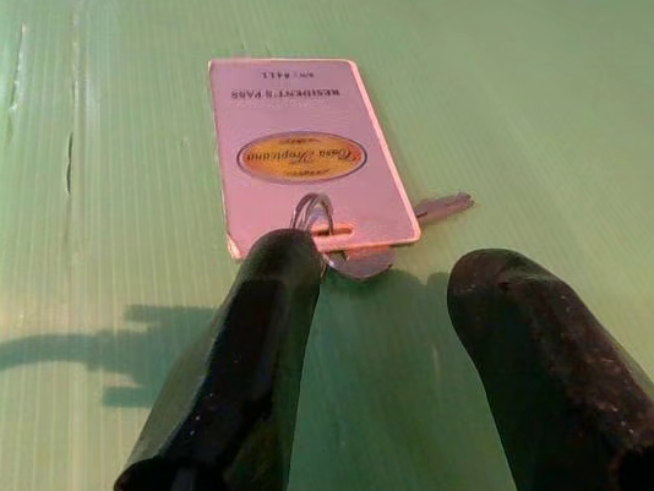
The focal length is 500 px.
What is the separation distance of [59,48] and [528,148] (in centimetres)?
15.8

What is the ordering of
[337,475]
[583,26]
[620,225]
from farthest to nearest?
[583,26] > [620,225] > [337,475]

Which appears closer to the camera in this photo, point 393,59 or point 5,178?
point 5,178

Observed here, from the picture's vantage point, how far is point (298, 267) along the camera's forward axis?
0.315ft

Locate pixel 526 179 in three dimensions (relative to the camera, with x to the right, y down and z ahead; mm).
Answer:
(65, -21, 158)

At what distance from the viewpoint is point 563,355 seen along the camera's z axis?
0.211 feet

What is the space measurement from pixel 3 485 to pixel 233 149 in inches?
3.67

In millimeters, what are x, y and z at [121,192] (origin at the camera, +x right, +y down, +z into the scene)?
(-55, -14, 136)

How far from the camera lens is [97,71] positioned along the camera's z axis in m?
0.157

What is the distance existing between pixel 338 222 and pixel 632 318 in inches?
3.41

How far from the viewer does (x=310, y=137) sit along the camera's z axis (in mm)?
151

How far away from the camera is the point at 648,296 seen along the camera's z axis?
140 millimetres

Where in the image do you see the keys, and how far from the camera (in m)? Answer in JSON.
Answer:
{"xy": [364, 266], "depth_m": 0.127}

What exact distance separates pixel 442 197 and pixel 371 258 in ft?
0.116

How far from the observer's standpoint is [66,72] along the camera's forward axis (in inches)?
6.17

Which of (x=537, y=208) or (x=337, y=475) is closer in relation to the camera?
(x=337, y=475)

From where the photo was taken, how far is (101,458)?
102mm

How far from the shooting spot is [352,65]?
17.5 cm
